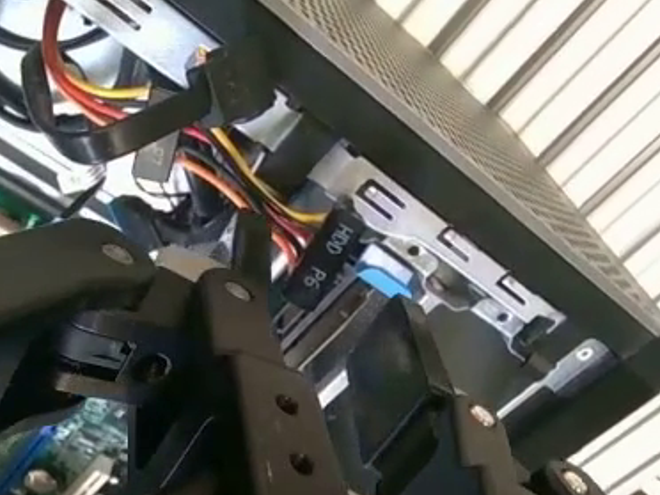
<question>dist pixel (412,48) to pixel (20,233) in mm?</question>
<answer>210</answer>
<question>Please report the distance between the lens and pixel (87,481). Use mm.</question>
<answer>400</answer>
<question>Tell me the distance from the viewpoint to pixel (6,421). Use mm.</question>
<answer>99</answer>
<question>I need to know which is nearer the camera, pixel (20,233) or pixel (412,48).</question>
<answer>pixel (20,233)</answer>
<question>What distance separates pixel (387,123) from the camera in mm?</question>
<answer>152</answer>
<question>which of pixel (62,210) and pixel (176,100) does the camera see from farther away</question>
<answer>pixel (62,210)</answer>
<question>Pixel (62,210) and pixel (176,100): distance in mm?</question>
<answer>232</answer>
